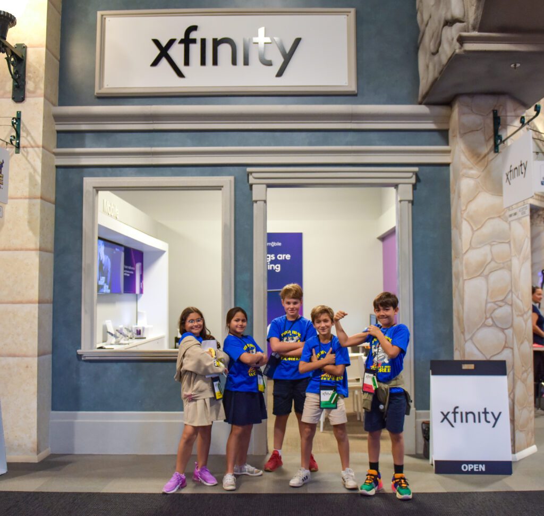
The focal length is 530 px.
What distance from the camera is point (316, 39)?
4.68 meters

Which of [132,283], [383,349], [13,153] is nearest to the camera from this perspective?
[383,349]

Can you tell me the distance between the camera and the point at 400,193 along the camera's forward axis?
4.59m

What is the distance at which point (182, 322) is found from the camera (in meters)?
3.71

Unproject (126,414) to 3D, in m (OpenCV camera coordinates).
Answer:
(-1.22, 1.32, 4.46)

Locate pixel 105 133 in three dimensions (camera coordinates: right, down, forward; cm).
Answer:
(-147, -110, 469)

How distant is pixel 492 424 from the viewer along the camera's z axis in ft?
12.6

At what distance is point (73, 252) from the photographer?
4.61 m

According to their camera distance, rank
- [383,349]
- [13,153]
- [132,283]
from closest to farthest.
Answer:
[383,349]
[13,153]
[132,283]

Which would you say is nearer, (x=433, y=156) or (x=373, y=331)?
(x=373, y=331)

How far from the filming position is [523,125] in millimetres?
4180

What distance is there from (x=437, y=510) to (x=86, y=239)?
340 centimetres

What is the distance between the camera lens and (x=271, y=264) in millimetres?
9375

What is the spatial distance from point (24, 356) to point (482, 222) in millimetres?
3892

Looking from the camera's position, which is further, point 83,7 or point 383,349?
point 83,7

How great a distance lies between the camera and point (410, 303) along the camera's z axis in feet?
14.8

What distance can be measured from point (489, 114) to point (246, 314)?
2.62 meters

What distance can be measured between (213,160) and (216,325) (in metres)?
5.56

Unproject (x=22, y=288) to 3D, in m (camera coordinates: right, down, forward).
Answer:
(-2.04, 0.25, 4.32)

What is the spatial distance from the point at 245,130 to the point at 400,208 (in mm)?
1518

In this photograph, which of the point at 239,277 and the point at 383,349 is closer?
the point at 383,349

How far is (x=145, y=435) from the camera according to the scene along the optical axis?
444 centimetres

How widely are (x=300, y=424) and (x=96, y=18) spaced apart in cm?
389
